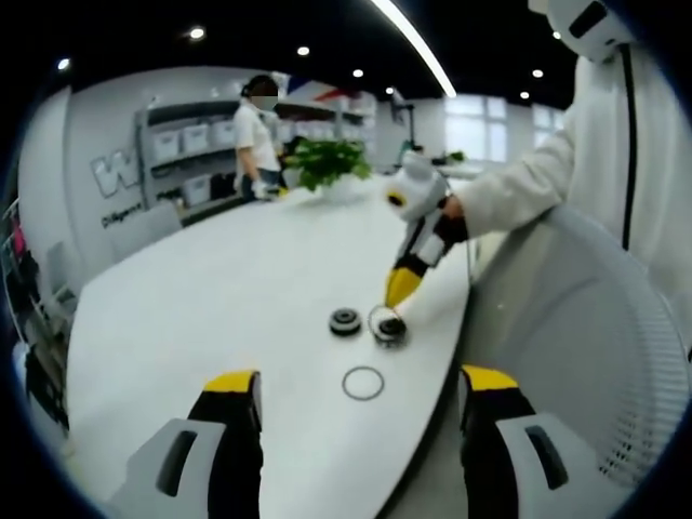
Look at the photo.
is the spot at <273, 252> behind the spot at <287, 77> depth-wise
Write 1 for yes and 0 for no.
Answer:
0
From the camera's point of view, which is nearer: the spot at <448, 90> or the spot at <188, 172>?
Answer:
spot at <188, 172>
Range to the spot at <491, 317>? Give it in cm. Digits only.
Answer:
28
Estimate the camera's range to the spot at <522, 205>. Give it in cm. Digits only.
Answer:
25
